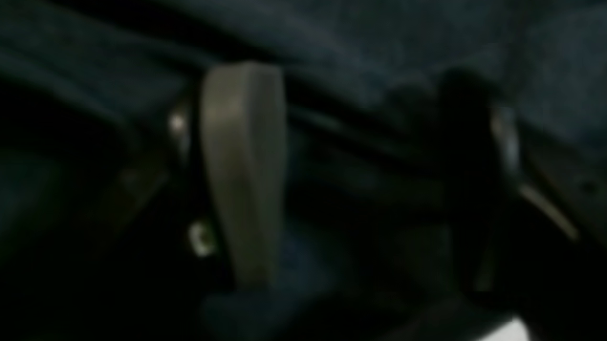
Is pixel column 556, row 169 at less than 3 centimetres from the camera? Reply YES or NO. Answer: NO.
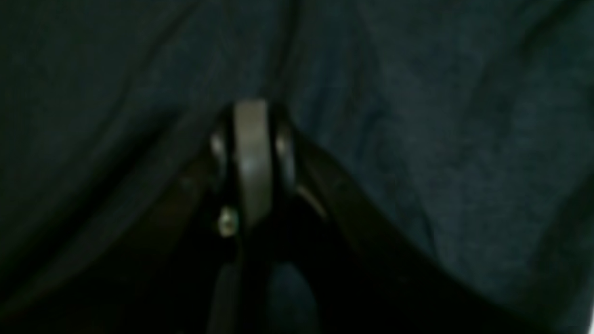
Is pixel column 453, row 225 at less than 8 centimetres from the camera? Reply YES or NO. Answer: NO.
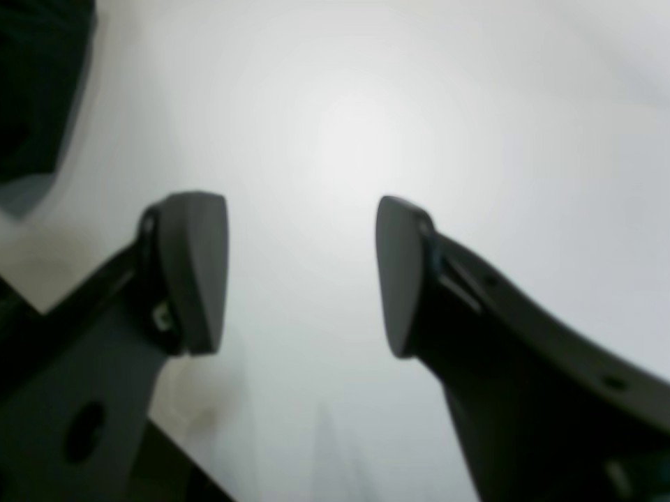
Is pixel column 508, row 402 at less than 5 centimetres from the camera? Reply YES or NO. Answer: NO.
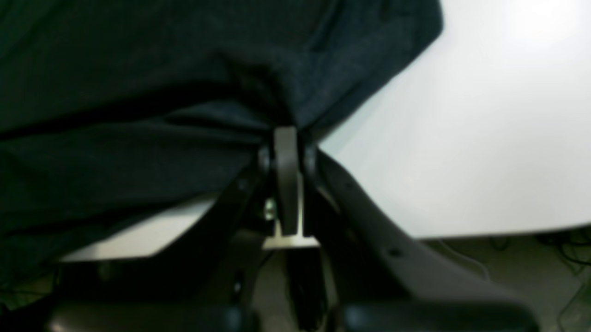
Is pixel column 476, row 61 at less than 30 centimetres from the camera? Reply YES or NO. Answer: YES.
